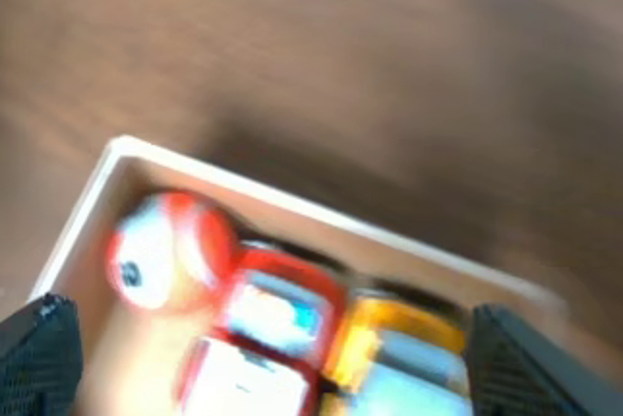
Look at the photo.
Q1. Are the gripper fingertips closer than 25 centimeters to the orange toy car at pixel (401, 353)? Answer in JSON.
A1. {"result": true}

